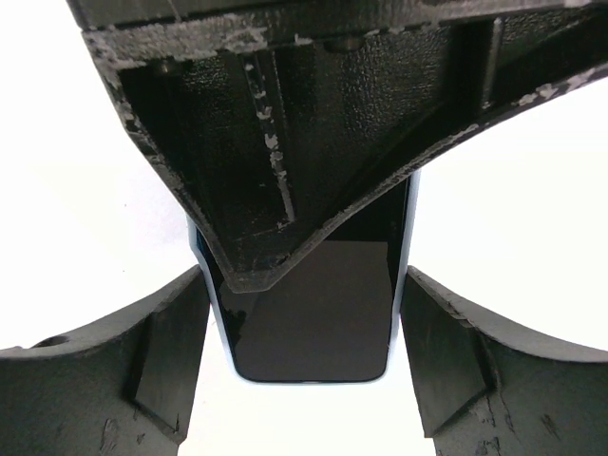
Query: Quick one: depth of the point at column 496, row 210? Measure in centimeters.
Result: 33.0 centimeters, roughly.
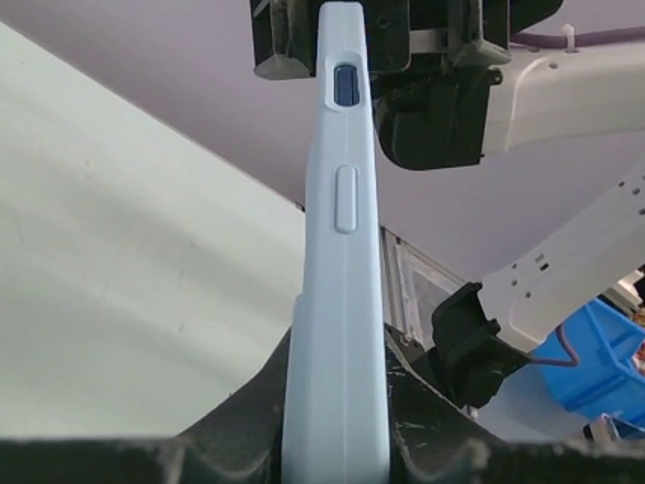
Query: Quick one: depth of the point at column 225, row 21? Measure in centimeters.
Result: 68.5 centimeters, roughly.
